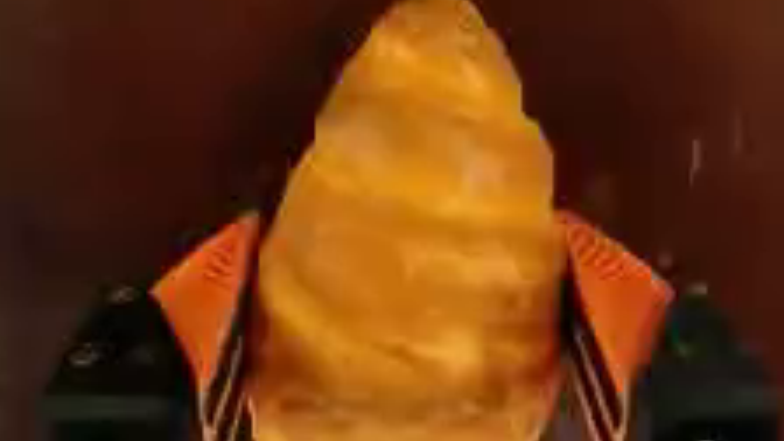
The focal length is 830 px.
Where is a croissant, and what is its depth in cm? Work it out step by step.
Location: (407, 285)
Edges: (257, 297), (555, 311)
Apparent size = √((555 − 257)² + (311 − 297)²) = 298 px
Actual size ≈ 5.8 cm
Distance = focal length × actual size / apparent size = 830 × 5.8 / 298 = 16.2 cm
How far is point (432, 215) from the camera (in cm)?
15.3
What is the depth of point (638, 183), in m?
0.19
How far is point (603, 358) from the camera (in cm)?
14.9
